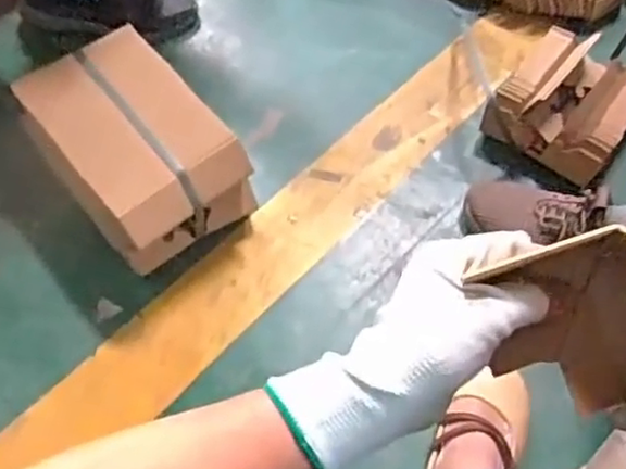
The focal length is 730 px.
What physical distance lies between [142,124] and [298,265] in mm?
246

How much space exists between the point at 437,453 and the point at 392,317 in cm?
41.6

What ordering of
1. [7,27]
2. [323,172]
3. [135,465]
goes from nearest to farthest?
[135,465] → [323,172] → [7,27]

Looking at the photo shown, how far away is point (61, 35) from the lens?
1064 mm

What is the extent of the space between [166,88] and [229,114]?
19.7 centimetres

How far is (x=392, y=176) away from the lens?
0.966 meters

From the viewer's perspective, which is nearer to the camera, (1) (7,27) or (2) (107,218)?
(2) (107,218)

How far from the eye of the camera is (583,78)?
0.997 m

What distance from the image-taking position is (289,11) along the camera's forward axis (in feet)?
3.754

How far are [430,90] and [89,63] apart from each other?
18.56 inches

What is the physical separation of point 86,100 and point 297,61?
37.4 cm

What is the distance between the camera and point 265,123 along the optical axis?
3.363 ft

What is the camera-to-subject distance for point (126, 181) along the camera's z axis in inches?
30.75

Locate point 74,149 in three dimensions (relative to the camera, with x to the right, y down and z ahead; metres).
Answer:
(-0.255, -0.092, 0.790)

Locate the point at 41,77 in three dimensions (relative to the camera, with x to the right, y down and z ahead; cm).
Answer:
(-30.8, -18.0, 84.1)

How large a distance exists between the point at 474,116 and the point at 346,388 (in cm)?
77.2

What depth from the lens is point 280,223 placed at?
916mm

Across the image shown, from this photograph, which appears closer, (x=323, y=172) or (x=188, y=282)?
(x=188, y=282)

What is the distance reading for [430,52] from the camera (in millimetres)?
1091

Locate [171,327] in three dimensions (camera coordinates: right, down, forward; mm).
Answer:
(-162, 106, 844)

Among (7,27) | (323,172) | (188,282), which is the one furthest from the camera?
(7,27)

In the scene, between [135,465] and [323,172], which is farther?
[323,172]

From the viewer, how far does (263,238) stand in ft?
2.955
